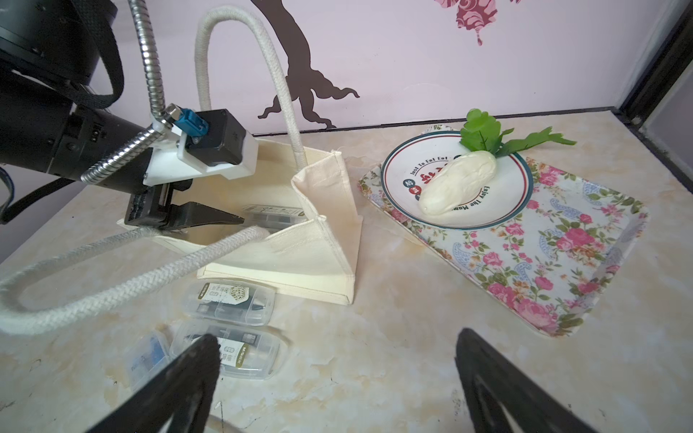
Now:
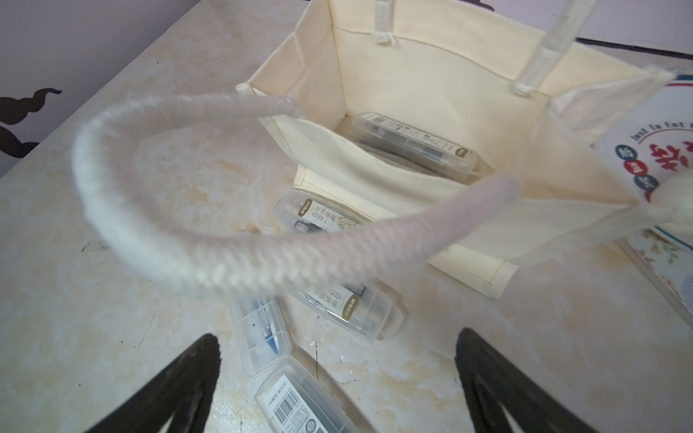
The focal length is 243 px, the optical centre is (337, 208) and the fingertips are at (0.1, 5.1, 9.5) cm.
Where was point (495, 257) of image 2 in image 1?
[338, 274]
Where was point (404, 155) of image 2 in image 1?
[269, 226]
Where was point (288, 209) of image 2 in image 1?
[191, 298]
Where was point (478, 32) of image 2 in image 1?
[273, 150]
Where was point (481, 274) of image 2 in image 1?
[338, 291]
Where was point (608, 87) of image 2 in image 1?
[318, 163]
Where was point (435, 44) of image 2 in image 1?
[264, 159]
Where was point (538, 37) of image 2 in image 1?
[290, 147]
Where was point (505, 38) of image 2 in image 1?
[282, 150]
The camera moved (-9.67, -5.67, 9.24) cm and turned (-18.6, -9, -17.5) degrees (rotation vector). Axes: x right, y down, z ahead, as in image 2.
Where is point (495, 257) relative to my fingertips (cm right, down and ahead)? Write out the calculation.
Same point in image 1: (338, 274)
Lens distortion: small
With the camera's turn undone = (338, 274) rotated by (18.6, 9, 17.5) degrees = (368, 198)
Disparity in x = 368 - 495 = -127 px
Pixels from centre = 368 - 337 = 31 px
Depth = (focal length * move right - pixels from centre * move ahead) / disparity = (243 * (-9.67) - 31 * 9.24) / (-127) = (-2349.81 - 286.44) / (-127) = -2636.25 / (-127) = 20.8 cm
Right of the camera ~ 13.5 cm
Down from the camera ~ 4.0 cm
From the fingertips = (right, down, depth) - fingertips = (13.5, 4.0, 20.8) - (0.1, 5.1, 9.5) = (13.4, -1.1, 11.3) cm
If I closed now, would that point be between the fingertips? no
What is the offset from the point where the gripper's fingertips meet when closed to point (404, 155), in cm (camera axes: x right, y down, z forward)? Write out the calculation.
Same point in image 1: (269, 226)
Lens distortion: small
With the camera's turn undone = (269, 226) rotated by (18.6, 9, 17.5) degrees = (316, 131)
Disparity in x = 316 - 404 = -88 px
Pixels from centre = 316 - 337 = -21 px
Depth = (focal length * move right - pixels from centre * move ahead) / disparity = (243 * (-9.67) - (-21) * 9.24) / (-88) = (-2349.81 - (-194.04)) / (-88) = -2155.77 / (-88) = 24.5 cm
Right of the camera ~ 6.7 cm
Down from the camera ~ -5.0 cm
From the fingertips = (right, down, depth) - fingertips = (6.7, -5.0, 24.5) - (0.1, 5.1, 9.5) = (6.6, -10.1, 15.0) cm
If I closed now, would that point be between the fingertips? no
